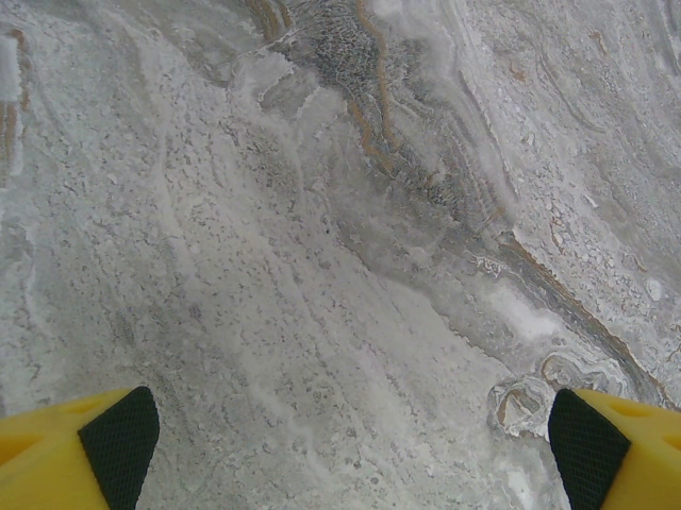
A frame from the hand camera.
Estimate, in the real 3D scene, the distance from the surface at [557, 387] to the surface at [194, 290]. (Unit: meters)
~0.144 m
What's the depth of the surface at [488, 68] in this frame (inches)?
~7.1 in
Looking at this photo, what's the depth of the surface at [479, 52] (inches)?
~7.1 in
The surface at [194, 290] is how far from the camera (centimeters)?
~12.5 cm
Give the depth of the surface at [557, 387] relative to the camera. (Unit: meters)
~0.167 m
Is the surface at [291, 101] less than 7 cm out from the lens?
nope
